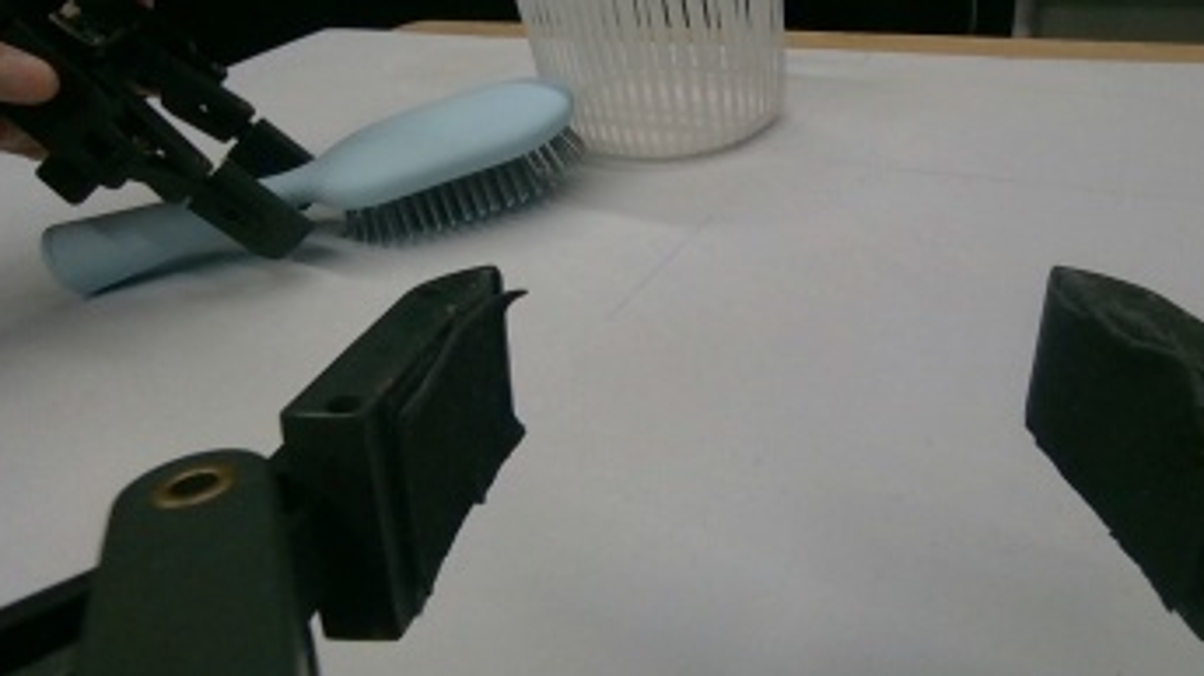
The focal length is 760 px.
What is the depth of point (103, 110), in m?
0.256
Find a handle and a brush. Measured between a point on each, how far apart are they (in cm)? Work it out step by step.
Handle: pixel (99, 250), depth ≈ 31.3 cm
Brush: pixel (467, 159), depth ≈ 31.1 cm
Difference across the image ≈ 15.9 cm
Depth difference = 31.3 - 31.1 = 0.2 cm
Total distance = sqrt(difference across the image^2 + depth difference^2) = sqrt(15.9^2 + 0.2^2) = 15.9 cm
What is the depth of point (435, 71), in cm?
53.6
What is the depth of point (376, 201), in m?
0.309
